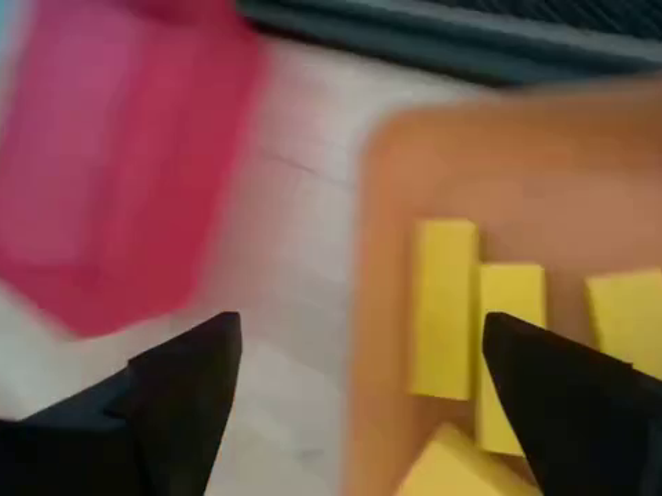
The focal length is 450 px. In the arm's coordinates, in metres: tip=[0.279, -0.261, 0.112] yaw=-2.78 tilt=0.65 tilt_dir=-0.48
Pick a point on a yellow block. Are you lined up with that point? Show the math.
Yellow block: at (629, 296)
Spot straight below the gripper: (441, 316)
Error right in the image: about 0.065 m
Error up in the image: about 0.008 m
Image right, in the arm's axes = (cos(yaw), sin(yaw)) = (cos(-2.78), sin(-2.78)) = (-0.935, -0.354)
Image up, in the arm's axes = (-sin(yaw), cos(yaw)) = (0.354, -0.935)
Move = error right * image right + error up * image up = 0.065 * (-0.935, -0.354) + 0.008 * (0.354, -0.935) = (-0.058, -0.030) m
Target = tip + move = (0.279, -0.261) + (-0.058, -0.030) = (0.221, -0.291) m
Distance to move = sqrt((-0.058)^2 + (-0.030)^2) = 0.065 m
Lined up (within 0.02 m)? 0.065 >= 0.02, so no
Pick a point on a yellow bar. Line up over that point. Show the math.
Yellow bar: at (512, 281)
Spot straight below the gripper: (441, 316)
Error right in the image: about 0.026 m
Error up in the image: about 0.014 m
Image right, in the arm's axes = (cos(yaw), sin(yaw)) = (cos(-2.78), sin(-2.78)) = (-0.935, -0.354)
Image up, in the arm's axes = (-sin(yaw), cos(yaw)) = (0.354, -0.935)
Move = error right * image right + error up * image up = 0.026 * (-0.935, -0.354) + 0.014 * (0.354, -0.935) = (-0.019, -0.022) m
Target = tip + move = (0.279, -0.261) + (-0.019, -0.022) = (0.260, -0.283) m
Distance to move = sqrt((-0.019)^2 + (-0.022)^2) = 0.029 m
Lined up before moving (within 0.02 m)? 0.029 >= 0.02, so no
